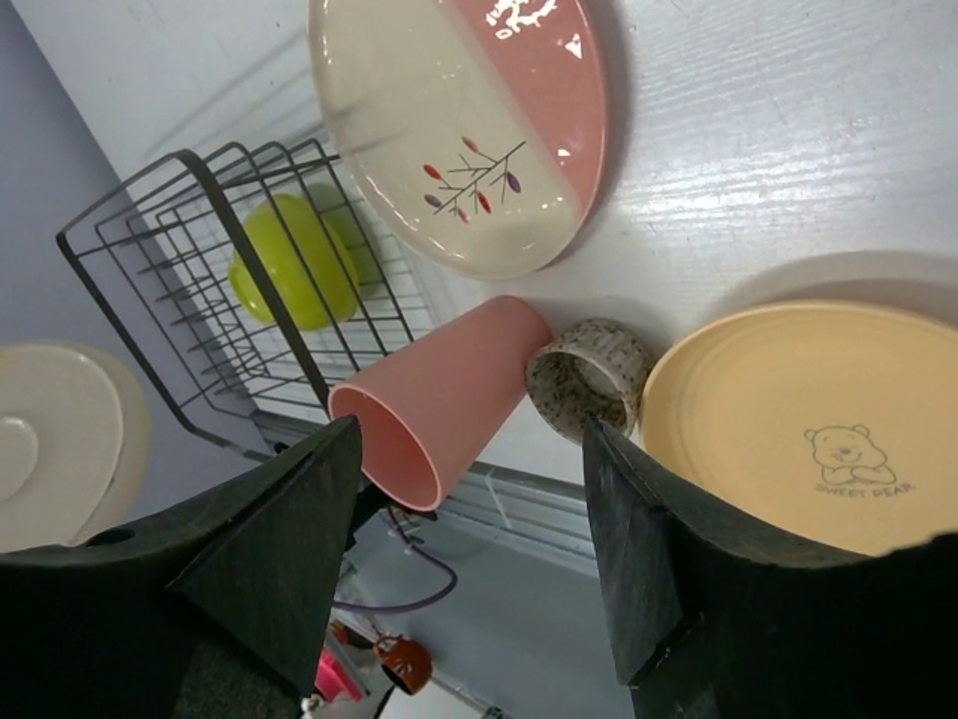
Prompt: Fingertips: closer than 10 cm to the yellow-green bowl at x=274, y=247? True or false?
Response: False.

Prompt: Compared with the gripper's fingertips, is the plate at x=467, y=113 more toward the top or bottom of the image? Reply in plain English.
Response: The plate at x=467, y=113 is closer to the top edge than the gripper's fingertips.

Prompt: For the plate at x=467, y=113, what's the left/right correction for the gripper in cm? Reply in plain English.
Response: The side offset from the fingertips to the plate at x=467, y=113 works out to 0.9 cm to the left.

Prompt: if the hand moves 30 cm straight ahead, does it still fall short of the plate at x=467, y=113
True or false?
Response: False.

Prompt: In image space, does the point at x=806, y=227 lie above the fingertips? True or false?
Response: True.

